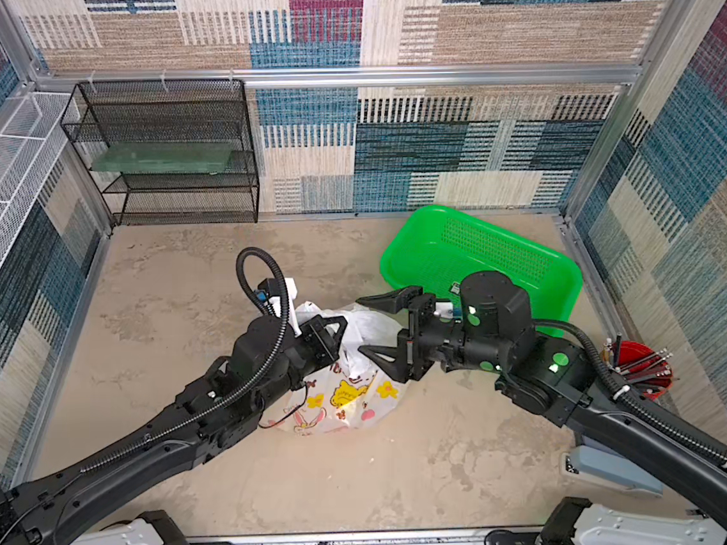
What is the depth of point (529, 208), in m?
1.27
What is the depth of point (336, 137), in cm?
110.8
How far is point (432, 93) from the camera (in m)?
1.02
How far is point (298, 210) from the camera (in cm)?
125.8
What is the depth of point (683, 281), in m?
0.90
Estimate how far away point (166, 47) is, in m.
0.92
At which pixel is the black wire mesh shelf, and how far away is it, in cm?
(164, 150), 109.1 cm
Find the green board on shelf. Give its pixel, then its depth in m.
(141, 157), 1.001 m
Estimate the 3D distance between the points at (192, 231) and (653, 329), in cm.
103.7
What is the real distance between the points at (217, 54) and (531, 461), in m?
0.95
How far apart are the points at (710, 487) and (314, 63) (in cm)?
86.8
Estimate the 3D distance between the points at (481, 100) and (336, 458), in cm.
78.3
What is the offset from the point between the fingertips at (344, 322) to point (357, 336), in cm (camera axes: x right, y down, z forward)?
1.8, 2.0, -1.0
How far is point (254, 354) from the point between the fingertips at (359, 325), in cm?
18.8
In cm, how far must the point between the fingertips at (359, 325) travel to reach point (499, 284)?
21.7
